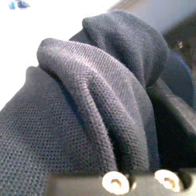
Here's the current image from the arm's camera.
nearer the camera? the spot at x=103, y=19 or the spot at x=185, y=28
the spot at x=103, y=19
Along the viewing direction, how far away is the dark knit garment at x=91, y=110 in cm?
5.1 cm
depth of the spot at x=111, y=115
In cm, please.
5.1 cm
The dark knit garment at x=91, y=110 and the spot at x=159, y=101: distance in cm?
3.4 cm
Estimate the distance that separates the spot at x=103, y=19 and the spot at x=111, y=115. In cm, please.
4.5 cm
